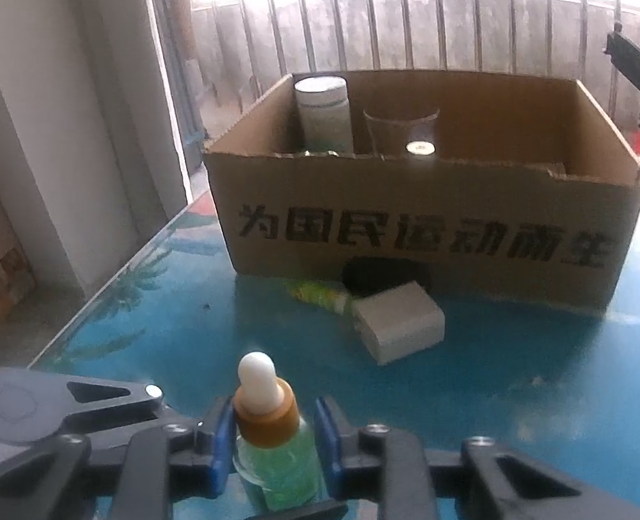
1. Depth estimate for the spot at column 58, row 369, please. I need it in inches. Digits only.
13.1
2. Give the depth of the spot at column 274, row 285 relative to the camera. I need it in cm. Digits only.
38.9
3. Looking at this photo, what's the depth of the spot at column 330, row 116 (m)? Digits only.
0.469
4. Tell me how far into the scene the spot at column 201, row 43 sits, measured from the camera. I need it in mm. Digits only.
2256
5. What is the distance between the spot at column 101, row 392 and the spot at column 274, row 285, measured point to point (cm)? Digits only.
24.7
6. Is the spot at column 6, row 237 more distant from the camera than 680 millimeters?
yes
